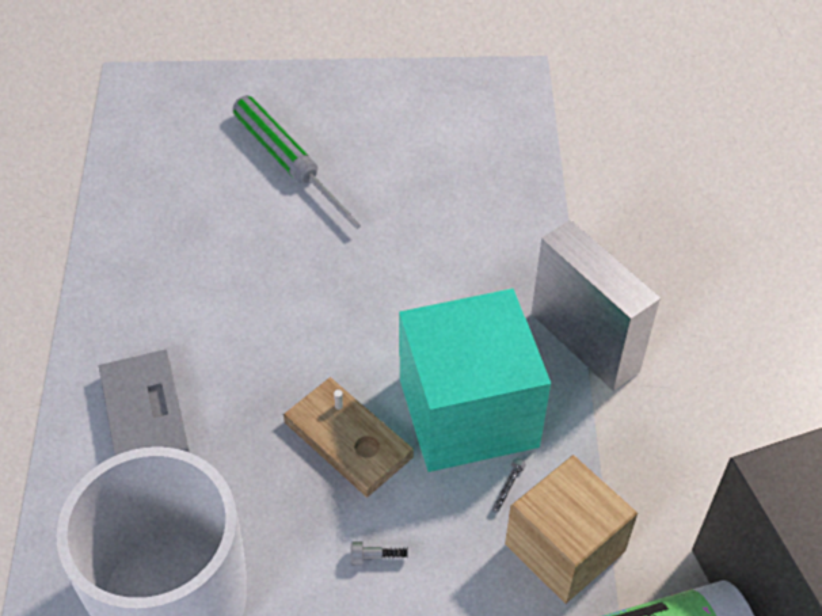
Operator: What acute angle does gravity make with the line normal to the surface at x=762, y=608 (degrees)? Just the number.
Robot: 90
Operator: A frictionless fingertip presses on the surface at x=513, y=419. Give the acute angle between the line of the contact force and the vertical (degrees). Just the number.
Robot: 90
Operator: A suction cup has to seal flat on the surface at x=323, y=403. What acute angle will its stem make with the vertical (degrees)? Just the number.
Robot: 0
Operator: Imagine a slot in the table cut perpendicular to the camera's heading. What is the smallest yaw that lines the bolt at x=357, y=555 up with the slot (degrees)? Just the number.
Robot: 1
